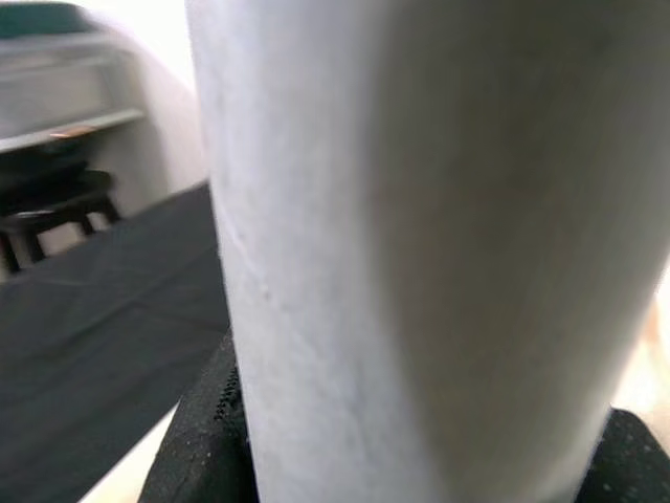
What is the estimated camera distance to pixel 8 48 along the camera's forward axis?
704mm

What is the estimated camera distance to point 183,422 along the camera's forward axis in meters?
0.065

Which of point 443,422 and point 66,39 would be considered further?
point 66,39

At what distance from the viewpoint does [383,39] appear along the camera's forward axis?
0.039 meters

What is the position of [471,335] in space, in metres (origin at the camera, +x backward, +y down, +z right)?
(-0.048, 0.010, 0.016)

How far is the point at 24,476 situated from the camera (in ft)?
0.715

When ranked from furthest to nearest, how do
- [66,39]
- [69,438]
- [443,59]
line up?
[66,39]
[69,438]
[443,59]

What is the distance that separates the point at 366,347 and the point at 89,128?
35.70 inches

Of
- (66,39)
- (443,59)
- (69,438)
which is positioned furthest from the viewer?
(66,39)

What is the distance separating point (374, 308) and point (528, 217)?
1.9cm

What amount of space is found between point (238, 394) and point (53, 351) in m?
0.311

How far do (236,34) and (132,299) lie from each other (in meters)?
0.365

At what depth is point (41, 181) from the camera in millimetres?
785

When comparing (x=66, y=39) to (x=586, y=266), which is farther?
(x=66, y=39)

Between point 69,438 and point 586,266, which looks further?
point 69,438

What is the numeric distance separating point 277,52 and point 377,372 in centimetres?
3.7

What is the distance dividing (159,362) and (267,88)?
0.285 meters

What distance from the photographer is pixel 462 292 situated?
0.046 meters

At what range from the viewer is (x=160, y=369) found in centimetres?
28.1

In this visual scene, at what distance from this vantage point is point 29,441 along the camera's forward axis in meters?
0.238

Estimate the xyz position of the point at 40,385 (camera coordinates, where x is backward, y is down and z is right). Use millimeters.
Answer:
(-278, 90, -195)

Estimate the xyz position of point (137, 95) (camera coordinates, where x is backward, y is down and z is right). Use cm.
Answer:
(-82.8, -30.2, -38.9)

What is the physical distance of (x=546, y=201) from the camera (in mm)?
43
